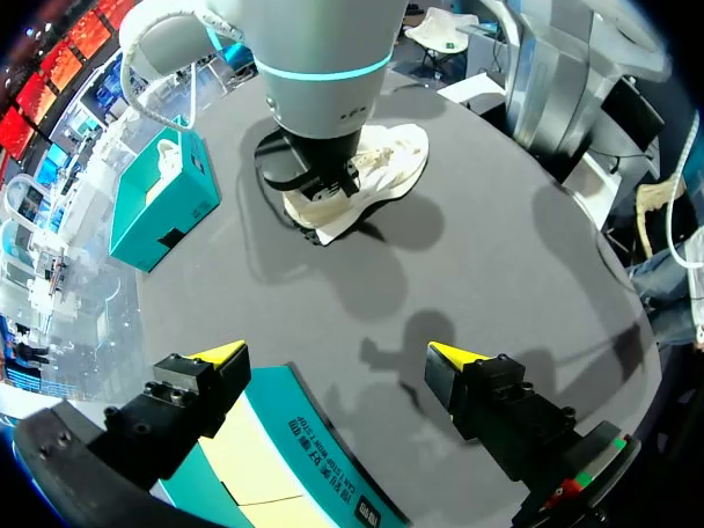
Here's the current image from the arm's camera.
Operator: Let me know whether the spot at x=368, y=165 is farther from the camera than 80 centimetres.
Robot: no
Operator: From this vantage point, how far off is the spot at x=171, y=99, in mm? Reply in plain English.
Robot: In this image, the depth of the spot at x=171, y=99 is roughly 3194 millimetres.
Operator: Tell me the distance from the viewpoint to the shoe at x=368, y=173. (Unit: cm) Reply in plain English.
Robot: The range from the camera to the shoe at x=368, y=173 is 34.4 centimetres.
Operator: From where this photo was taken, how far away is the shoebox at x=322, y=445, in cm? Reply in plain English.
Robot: In this image, the depth of the shoebox at x=322, y=445 is roughly 26.2 centimetres.
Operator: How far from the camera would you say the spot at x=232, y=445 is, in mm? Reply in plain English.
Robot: In this image, the depth of the spot at x=232, y=445 is roughly 253 millimetres.
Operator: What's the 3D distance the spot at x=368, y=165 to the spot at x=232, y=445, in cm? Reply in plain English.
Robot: distance from the spot at x=368, y=165 to the spot at x=232, y=445 is roughly 46.3 centimetres
